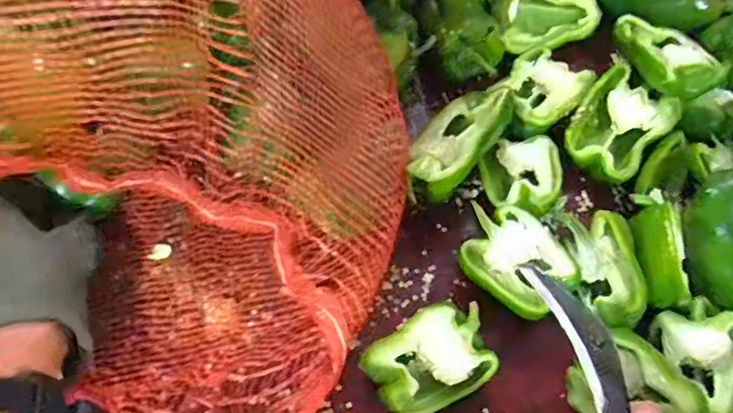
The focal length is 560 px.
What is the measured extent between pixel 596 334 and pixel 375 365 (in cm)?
14.8

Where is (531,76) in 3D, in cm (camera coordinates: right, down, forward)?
(15.6, -12.2, 52.3)

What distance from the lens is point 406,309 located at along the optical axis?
44.1 centimetres

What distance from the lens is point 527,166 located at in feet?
1.554

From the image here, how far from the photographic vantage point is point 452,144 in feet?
1.476

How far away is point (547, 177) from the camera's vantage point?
46.0cm

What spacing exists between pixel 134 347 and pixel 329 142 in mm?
210

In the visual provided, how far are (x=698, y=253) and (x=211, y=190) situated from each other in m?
0.378

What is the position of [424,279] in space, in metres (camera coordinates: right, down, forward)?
(0.047, 0.059, 0.451)

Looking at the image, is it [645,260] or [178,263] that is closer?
[645,260]

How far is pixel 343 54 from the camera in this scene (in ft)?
1.388

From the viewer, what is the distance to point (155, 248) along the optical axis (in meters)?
0.459

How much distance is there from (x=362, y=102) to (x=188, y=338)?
0.722 feet

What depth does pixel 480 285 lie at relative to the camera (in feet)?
1.359

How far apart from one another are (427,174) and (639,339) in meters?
0.190

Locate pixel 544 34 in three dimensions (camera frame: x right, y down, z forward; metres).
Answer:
(0.185, -0.177, 0.575)

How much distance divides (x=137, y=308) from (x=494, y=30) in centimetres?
39.0

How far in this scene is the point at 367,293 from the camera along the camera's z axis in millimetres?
418

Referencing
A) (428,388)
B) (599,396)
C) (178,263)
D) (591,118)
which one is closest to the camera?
(599,396)

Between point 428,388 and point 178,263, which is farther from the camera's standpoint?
point 178,263

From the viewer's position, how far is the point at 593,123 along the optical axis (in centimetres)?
51.9

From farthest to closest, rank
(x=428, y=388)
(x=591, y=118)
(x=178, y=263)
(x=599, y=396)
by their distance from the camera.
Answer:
(x=591, y=118) → (x=178, y=263) → (x=428, y=388) → (x=599, y=396)

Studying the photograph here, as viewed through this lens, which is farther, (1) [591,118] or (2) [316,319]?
(1) [591,118]
